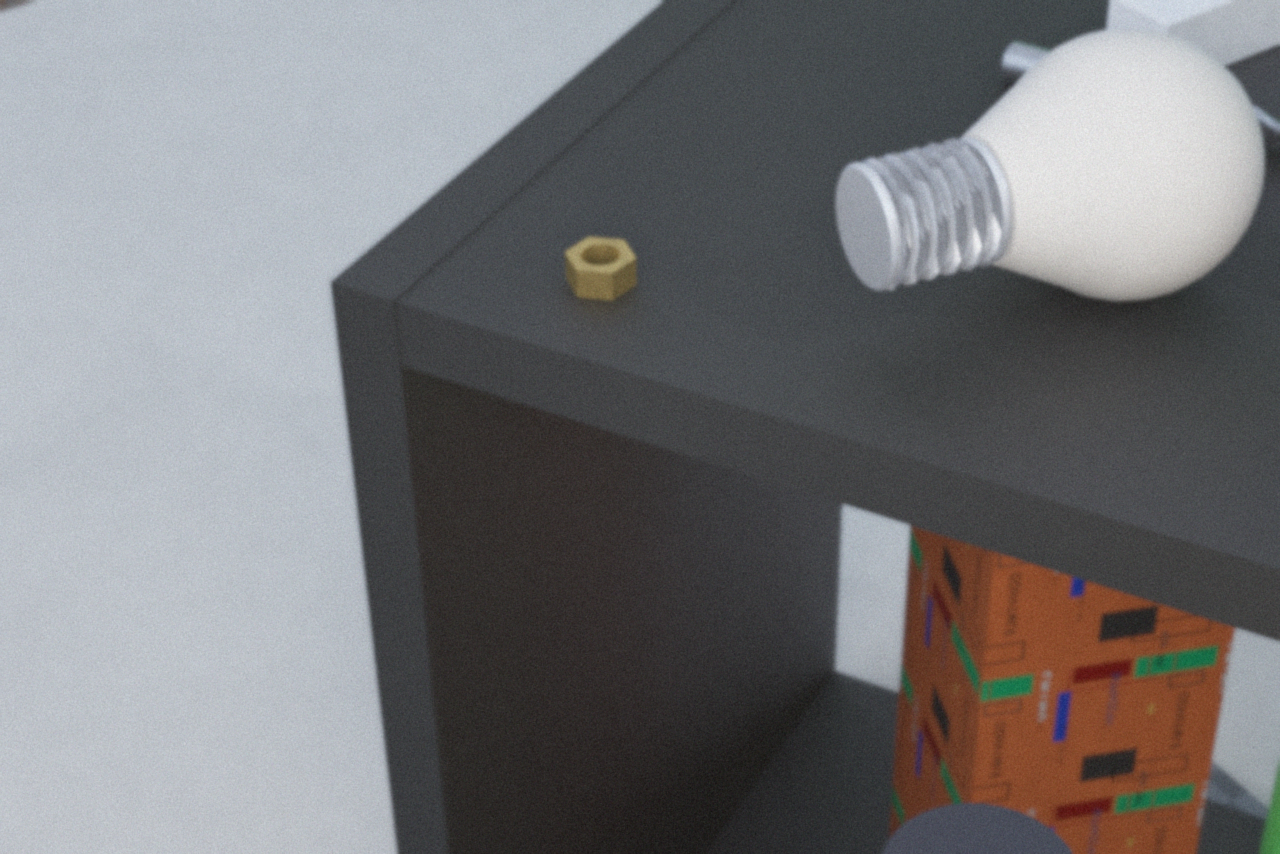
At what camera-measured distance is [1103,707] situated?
63.1 centimetres

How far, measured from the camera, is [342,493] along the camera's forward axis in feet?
3.047

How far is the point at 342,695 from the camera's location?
2.737 ft

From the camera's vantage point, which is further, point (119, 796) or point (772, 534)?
point (119, 796)

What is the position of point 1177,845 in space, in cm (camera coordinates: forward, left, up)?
(67.1, -15.5, -12.1)

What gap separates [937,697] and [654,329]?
0.234 meters

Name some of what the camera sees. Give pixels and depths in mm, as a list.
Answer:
- nut (600, 268): 473 mm

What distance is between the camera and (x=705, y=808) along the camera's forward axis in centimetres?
73.5

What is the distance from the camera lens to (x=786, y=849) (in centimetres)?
74.8

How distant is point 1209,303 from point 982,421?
0.209 ft

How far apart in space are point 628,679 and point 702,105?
0.592 feet

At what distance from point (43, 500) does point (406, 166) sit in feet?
0.944

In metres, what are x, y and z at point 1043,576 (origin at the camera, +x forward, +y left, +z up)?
(0.598, -0.104, -0.038)

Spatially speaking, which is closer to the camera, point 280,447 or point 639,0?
point 280,447

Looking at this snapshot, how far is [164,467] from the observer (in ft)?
3.100

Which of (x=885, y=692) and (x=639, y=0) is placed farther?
(x=639, y=0)

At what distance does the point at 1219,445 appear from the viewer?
0.433 meters

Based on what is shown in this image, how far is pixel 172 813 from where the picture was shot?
0.789 meters
